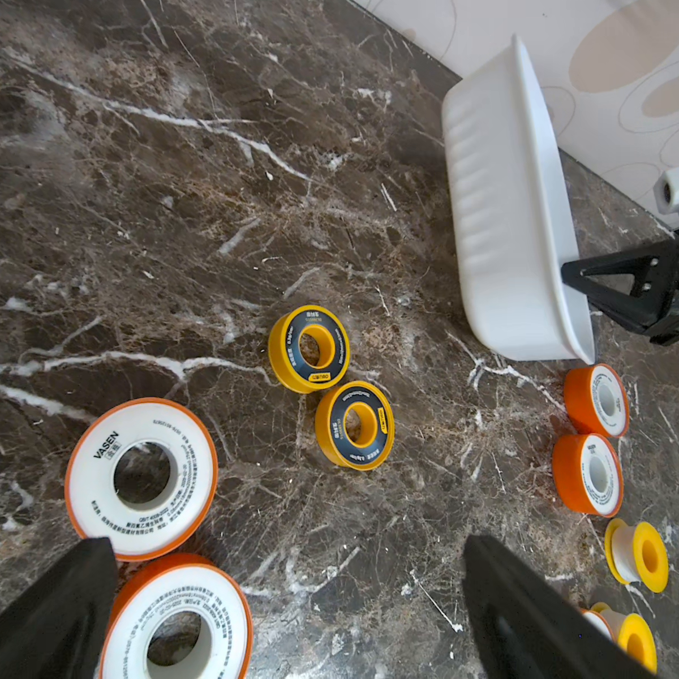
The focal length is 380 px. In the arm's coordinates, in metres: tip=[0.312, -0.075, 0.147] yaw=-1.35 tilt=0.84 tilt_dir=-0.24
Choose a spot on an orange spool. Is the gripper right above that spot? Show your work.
Orange spool: pixel (93, 488)
Where the gripper would land: (183, 499)
Error right in the picture ≈ -0.043 m
Error up in the picture ≈ 0.008 m
Picture right, in the arm's axes = (cos(yaw), sin(yaw)) = (cos(-1.35), sin(-1.35)) = (0.219, -0.976)
Picture up, in the arm's axes = (-sin(yaw), cos(yaw)) = (0.976, 0.219)
Move = error right × picture right + error up × picture up = -0.043 × (0.219, -0.976) + 0.008 × (0.976, 0.219) = (-0.002, 0.044) m
Goal = tip + move = (0.312, -0.075) + (-0.002, 0.044) = (0.310, -0.031) m
Distance to move = √((-0.002)² + 0.044²) = 0.044 m
Lined up (within 0.02 m)? 0.044 ≥ 0.02, so no
